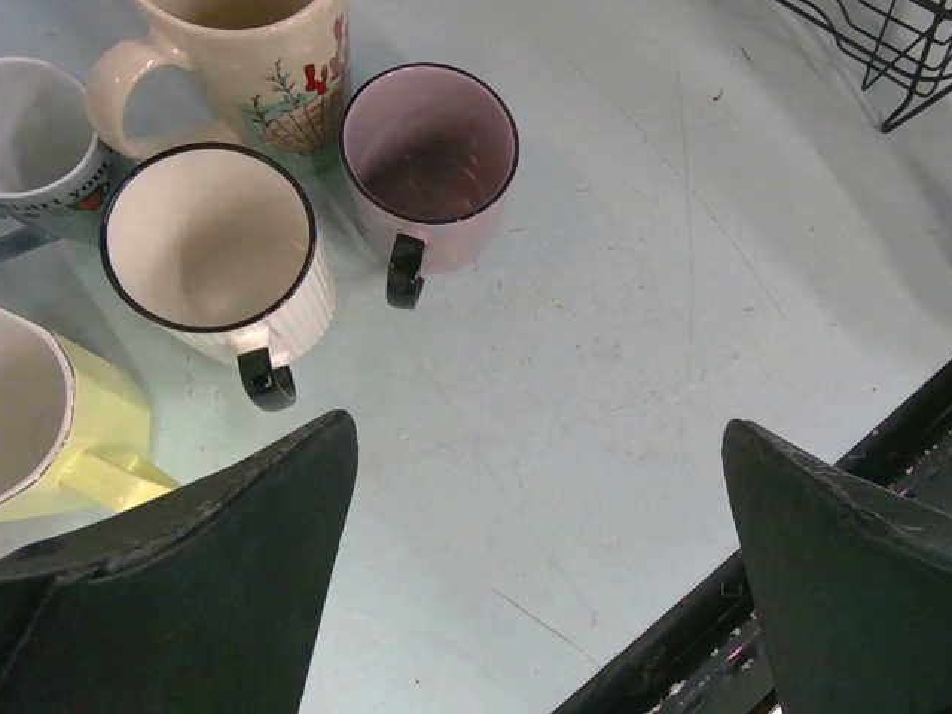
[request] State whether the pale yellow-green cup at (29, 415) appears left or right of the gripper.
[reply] The answer is left.
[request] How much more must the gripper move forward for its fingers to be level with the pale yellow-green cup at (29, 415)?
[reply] Approximately 0.075 metres.
